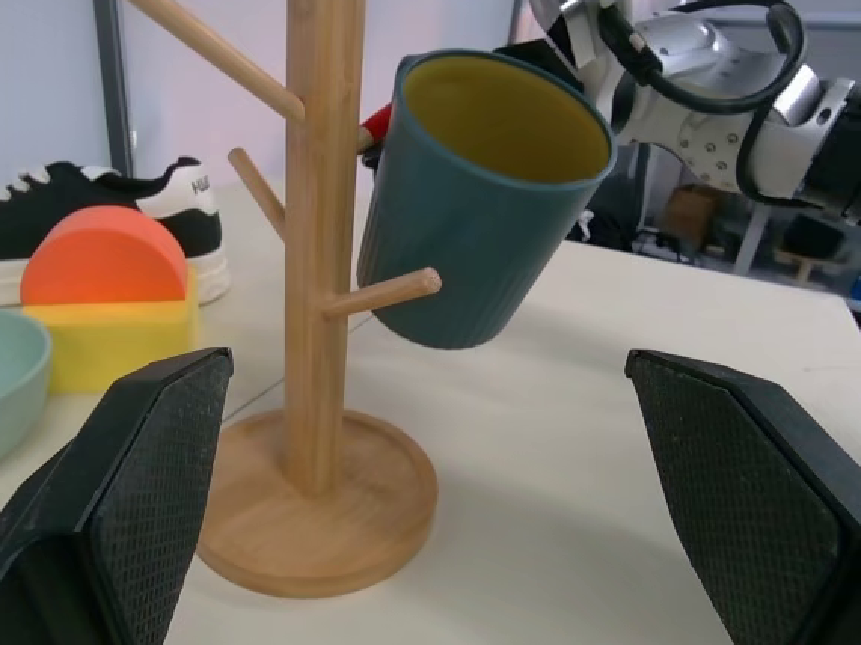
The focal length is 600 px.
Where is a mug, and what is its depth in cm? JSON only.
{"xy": [460, 202], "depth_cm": 21.1}
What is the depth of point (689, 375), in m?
0.081
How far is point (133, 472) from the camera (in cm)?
6.5
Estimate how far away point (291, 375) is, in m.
0.275
